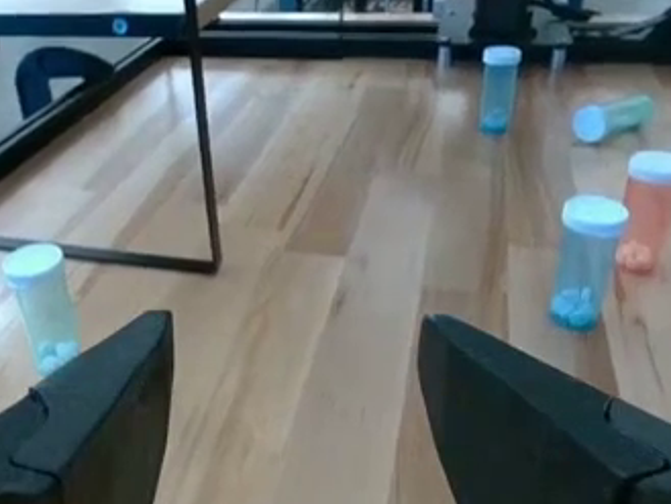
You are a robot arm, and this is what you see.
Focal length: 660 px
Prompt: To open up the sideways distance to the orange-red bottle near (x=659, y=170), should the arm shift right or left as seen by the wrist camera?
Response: Left

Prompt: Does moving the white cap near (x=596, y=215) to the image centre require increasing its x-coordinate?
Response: No

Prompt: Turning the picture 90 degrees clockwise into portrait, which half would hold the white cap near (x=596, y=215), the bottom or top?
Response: Bottom

